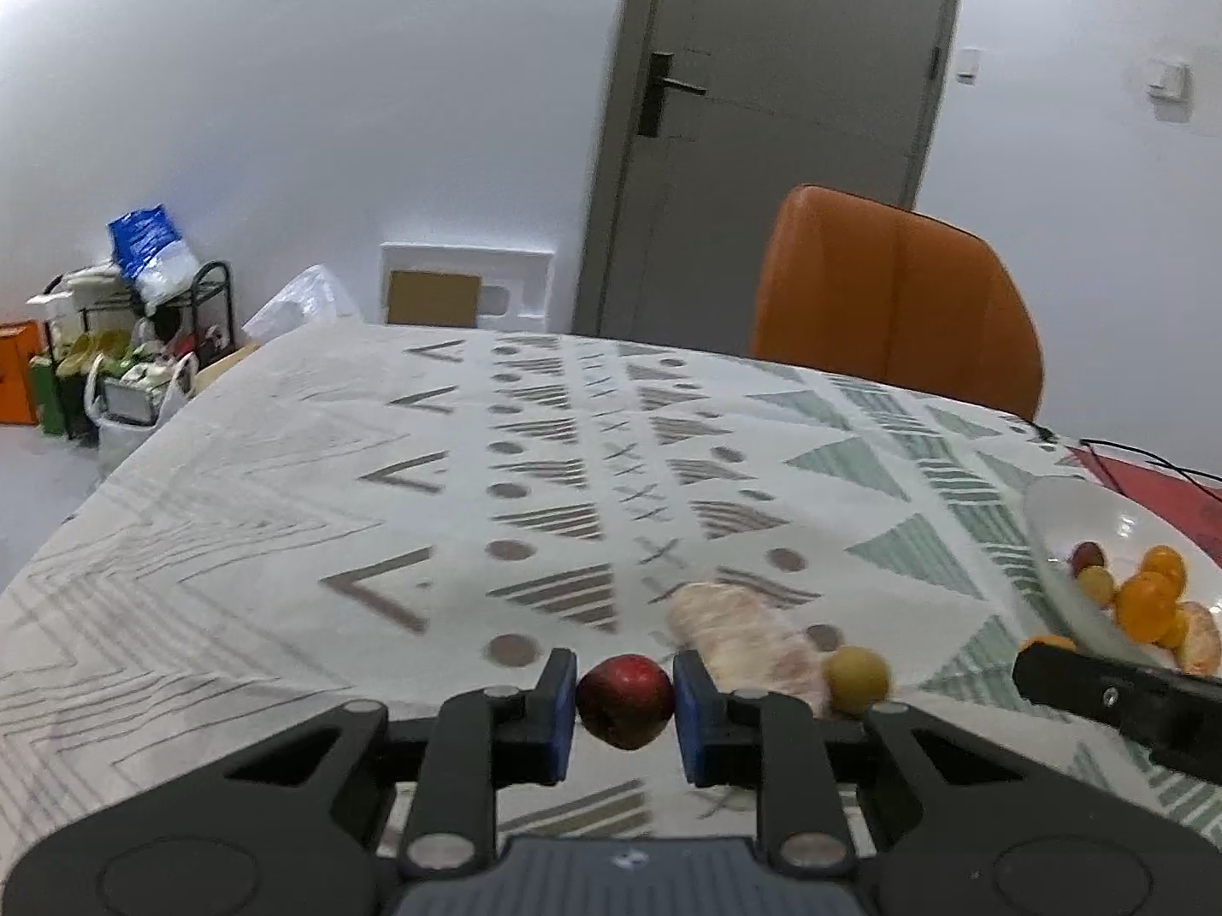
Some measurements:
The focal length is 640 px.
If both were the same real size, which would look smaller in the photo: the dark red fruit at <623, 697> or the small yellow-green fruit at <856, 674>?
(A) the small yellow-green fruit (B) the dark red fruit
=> A
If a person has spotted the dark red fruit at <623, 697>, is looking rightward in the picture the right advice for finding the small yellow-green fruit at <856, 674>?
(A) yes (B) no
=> A
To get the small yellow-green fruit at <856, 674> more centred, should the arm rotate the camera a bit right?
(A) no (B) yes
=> B
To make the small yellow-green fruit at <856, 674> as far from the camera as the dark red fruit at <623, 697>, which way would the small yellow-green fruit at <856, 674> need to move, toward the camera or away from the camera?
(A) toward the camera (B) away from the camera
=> A
